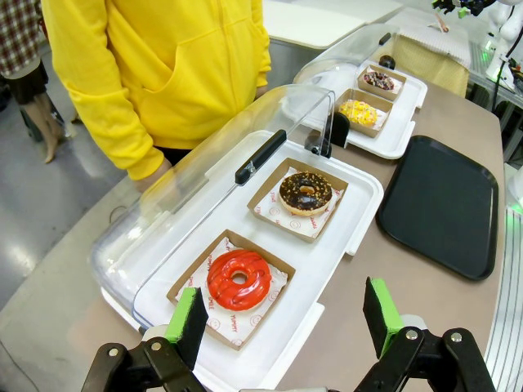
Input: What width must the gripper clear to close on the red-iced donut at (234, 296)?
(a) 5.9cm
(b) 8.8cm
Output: (b)
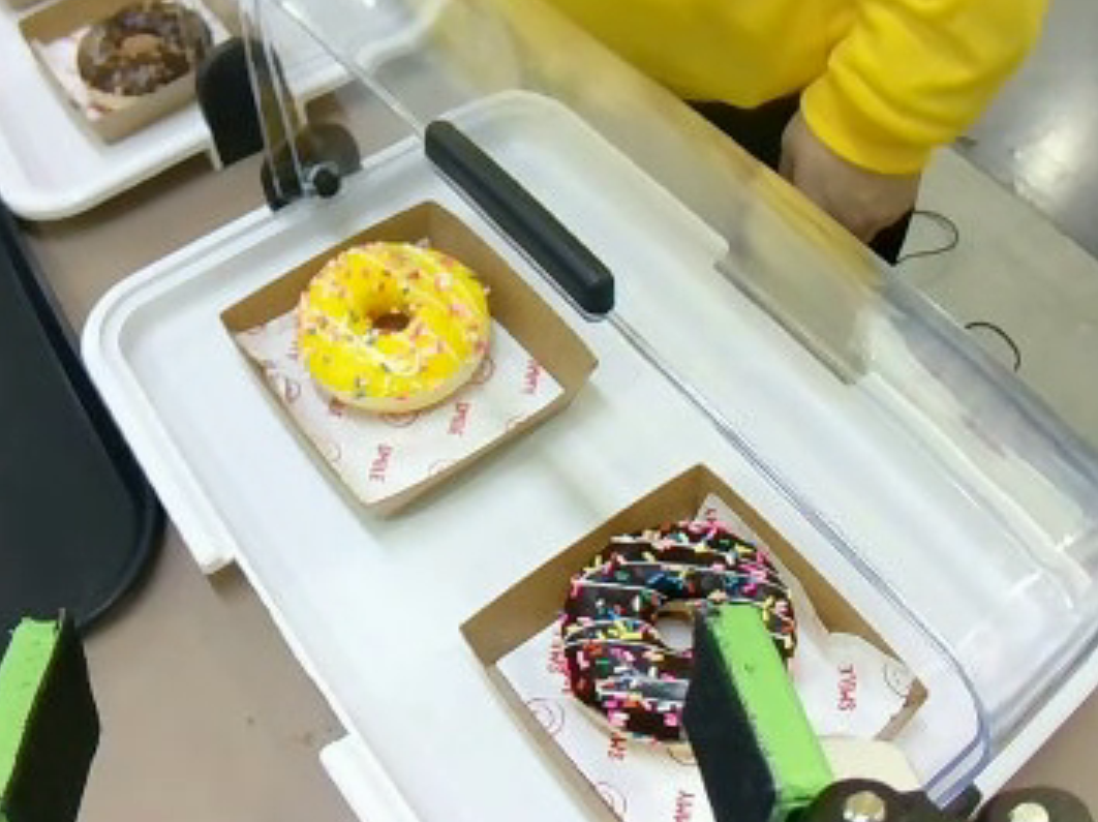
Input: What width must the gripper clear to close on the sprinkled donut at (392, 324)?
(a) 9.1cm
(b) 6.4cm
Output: (a)
